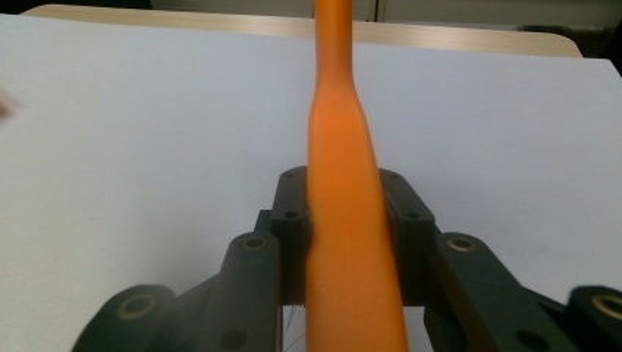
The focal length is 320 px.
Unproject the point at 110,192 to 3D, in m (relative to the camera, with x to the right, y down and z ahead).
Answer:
(-0.131, 0.012, 0.208)

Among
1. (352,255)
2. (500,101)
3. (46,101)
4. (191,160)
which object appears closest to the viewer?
(352,255)

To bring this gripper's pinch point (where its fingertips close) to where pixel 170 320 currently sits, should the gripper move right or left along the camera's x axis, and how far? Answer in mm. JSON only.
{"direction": "left", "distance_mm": 34}

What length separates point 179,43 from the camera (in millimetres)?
354

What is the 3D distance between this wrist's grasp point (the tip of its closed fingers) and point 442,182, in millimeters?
111

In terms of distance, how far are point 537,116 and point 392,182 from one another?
19.8cm

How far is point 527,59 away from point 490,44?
0.231ft

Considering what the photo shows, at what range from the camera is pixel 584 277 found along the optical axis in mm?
151

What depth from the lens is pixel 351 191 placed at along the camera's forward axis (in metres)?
0.092

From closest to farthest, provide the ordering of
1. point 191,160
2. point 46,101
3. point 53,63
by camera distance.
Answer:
point 191,160 → point 46,101 → point 53,63

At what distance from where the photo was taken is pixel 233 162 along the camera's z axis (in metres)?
0.220

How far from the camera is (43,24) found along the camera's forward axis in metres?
0.423

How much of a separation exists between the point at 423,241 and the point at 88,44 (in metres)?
0.445

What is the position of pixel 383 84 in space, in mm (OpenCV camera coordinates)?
(63, -78, 273)

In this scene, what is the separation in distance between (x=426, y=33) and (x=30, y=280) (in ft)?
1.368

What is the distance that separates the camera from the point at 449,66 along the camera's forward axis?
0.934ft

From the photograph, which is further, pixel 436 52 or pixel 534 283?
pixel 436 52

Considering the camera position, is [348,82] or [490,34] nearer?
[348,82]

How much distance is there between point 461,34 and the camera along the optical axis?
368 millimetres

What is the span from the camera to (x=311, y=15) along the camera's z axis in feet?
4.421

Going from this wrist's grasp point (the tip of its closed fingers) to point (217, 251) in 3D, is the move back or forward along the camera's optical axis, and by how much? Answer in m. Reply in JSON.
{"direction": "forward", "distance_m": 0.061}

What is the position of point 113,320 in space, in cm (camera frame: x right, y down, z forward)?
(-3.4, 2.5, 5.4)

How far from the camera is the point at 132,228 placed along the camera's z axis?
0.617ft

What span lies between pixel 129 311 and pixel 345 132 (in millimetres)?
86

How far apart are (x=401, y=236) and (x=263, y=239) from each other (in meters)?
0.033

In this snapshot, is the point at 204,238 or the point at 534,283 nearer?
the point at 534,283

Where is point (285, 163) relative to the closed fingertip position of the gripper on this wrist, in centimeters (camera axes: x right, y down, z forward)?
(-2.6, -1.4, 10.4)
